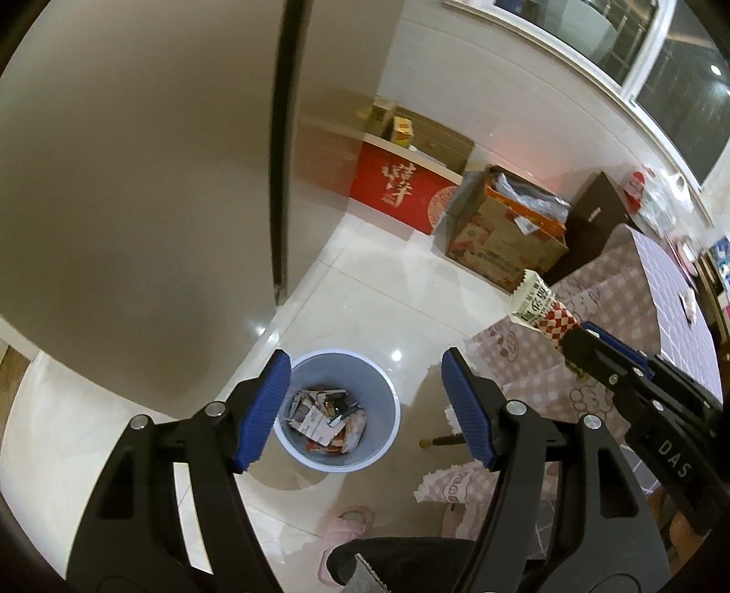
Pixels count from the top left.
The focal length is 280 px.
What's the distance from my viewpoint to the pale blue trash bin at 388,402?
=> 52.2cm
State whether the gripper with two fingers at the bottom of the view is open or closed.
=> The gripper is open, with its two fingers spread apart.
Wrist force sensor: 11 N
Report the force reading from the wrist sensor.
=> 11 N
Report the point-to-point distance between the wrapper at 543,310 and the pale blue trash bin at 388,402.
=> 45.7cm
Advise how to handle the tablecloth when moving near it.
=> Avoid snagging or pulling it.
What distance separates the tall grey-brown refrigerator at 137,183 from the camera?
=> 17.6cm
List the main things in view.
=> Bin with rubbish, boxes, patterned tablecloth, wrapper, grippers, window
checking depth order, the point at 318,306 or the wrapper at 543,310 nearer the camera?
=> the wrapper at 543,310
